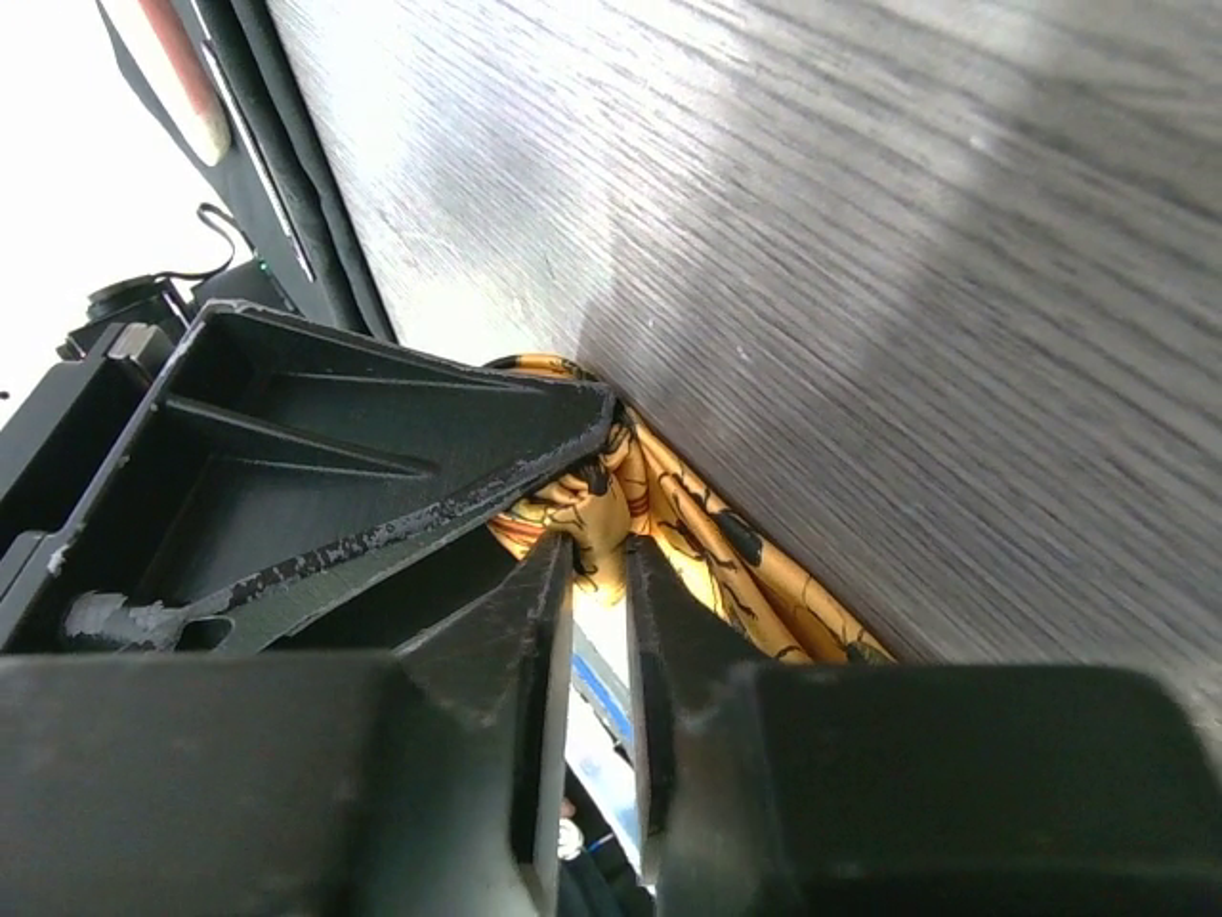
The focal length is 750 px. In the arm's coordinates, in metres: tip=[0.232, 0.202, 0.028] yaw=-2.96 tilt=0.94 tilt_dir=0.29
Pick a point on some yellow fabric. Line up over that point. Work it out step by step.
Yellow fabric: at (634, 488)
Spot straight below the gripper: (673, 501)
Gap right in the image ≈ -0.002 m
Gap up in the image ≈ 0.010 m
Image right, in the arm's axes = (cos(yaw), sin(yaw)) = (cos(-2.96), sin(-2.96)) = (-0.984, -0.181)
Image up, in the arm's axes = (-sin(yaw), cos(yaw)) = (0.181, -0.984)
Move = gap right × image right + gap up × image up = -0.002 × (-0.984, -0.181) + 0.010 × (0.181, -0.984) = (0.004, -0.009) m
Goal = tip + move = (0.232, 0.202) + (0.004, -0.009) = (0.236, 0.193) m
Distance to move = √(0.004² + (-0.009)²) = 0.010 m
Already lined up (within 0.02 m)? 0.010 < 0.02, so yes
